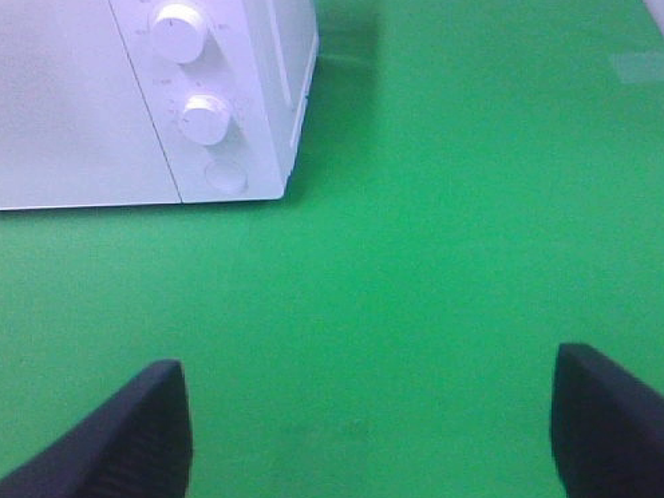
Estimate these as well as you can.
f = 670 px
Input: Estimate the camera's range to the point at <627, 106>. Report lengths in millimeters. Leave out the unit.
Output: 677
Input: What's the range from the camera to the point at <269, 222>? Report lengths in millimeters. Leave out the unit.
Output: 582
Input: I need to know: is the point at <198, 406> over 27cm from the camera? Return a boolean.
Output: true
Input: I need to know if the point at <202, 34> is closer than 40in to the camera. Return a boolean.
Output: true
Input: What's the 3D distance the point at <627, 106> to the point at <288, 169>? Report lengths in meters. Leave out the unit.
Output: 0.36
